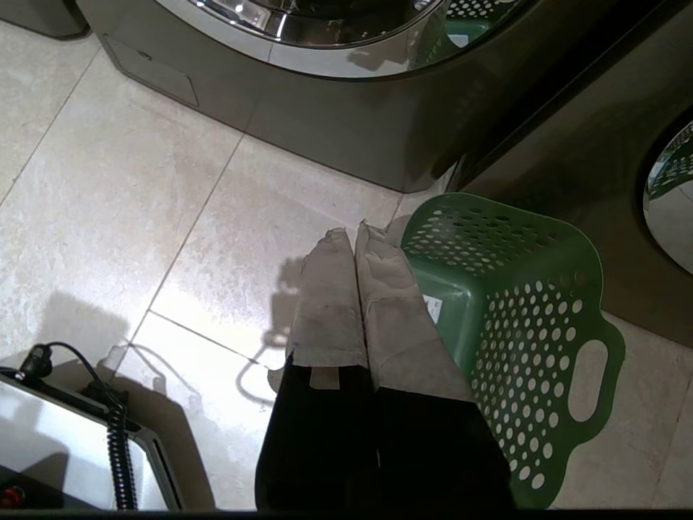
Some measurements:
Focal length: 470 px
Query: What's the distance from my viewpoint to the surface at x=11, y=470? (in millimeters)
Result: 536
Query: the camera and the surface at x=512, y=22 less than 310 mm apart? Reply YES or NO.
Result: NO
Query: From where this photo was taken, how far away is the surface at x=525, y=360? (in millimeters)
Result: 739
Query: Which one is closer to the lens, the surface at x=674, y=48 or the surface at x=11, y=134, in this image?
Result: surface at x=674, y=48
